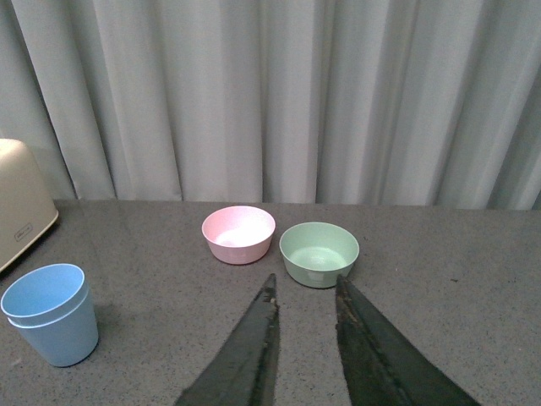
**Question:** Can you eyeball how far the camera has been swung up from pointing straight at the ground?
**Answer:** 61°

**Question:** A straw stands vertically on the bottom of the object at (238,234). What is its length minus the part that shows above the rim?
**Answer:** 46 mm

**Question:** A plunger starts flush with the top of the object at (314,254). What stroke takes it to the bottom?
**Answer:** 44 mm

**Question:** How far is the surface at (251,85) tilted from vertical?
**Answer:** 3°

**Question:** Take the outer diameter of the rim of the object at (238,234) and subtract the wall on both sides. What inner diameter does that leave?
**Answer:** 119 mm

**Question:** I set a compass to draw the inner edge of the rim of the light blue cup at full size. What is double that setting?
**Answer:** 70 mm

